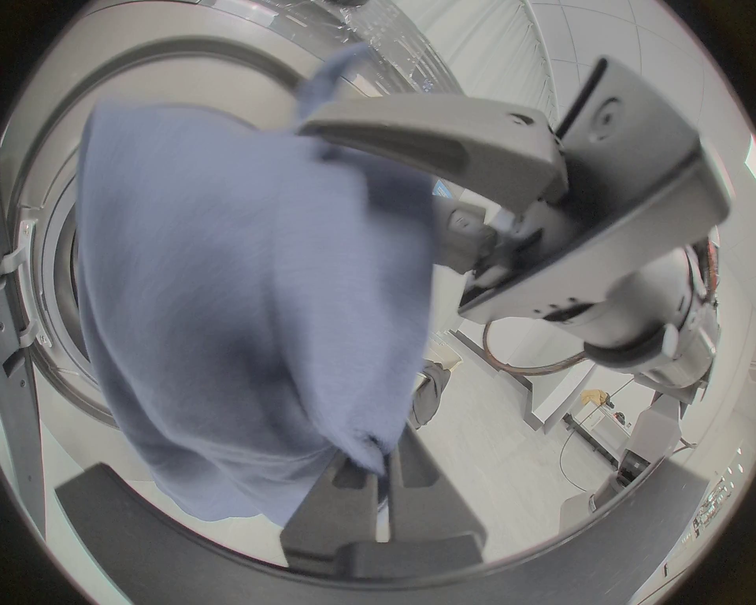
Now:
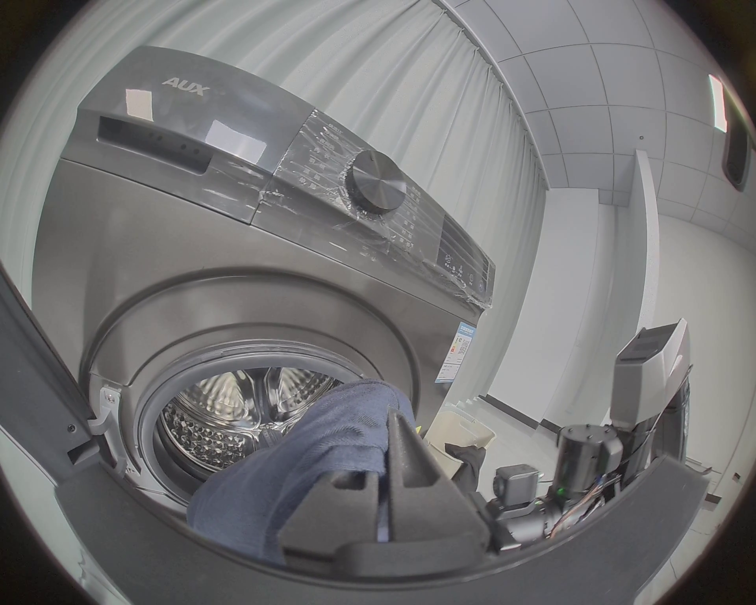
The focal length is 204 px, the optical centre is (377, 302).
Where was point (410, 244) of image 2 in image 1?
[376, 41]
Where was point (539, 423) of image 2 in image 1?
[502, 366]
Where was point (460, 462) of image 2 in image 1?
[424, 376]
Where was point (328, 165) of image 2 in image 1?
out of view
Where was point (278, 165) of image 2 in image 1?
out of view
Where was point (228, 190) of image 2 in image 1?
out of view
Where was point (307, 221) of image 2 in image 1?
out of view
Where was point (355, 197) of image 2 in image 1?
out of view
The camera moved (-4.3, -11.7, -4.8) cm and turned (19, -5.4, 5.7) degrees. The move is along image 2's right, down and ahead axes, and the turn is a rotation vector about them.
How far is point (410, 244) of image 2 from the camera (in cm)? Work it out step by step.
Match in image 1: (376, 41)
Lens distortion: too large to triangulate
Depth by eye ≈ 21.0 cm
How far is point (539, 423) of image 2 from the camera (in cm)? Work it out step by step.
Match in image 1: (502, 366)
Lens distortion: too large to triangulate
Depth by eye ≈ 159.8 cm
